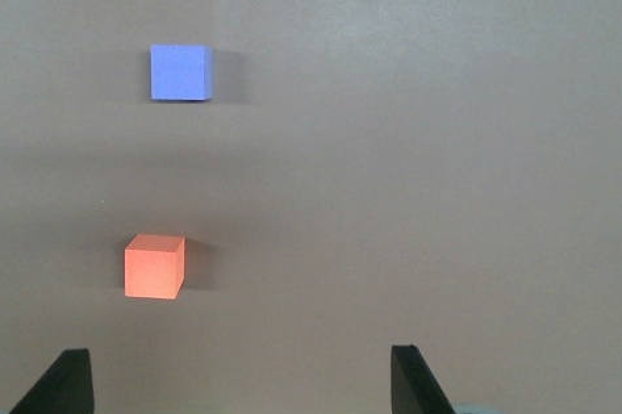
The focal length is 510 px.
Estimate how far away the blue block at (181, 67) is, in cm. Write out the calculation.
True size: about 6.1 cm
Endpoints: (181, 45), (181, 100)
Size in pixels = 100 - 45 = 55 px
Distance = focal length * true size / size in pixels = 510 * 6.1 / 55 = 56.6 cm
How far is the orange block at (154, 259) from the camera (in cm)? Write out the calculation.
True size: about 7.8 cm
Endpoints: (152, 298), (156, 235)
Size in pixels = sqrt((156 - 152)^2 + (298 - 235)^2) = 63 px
Distance = focal length * true size / size in pixels = 510 * 7.8 / 63 = 63.1 cm
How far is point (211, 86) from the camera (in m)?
0.608
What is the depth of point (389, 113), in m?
0.628
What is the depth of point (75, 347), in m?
0.701
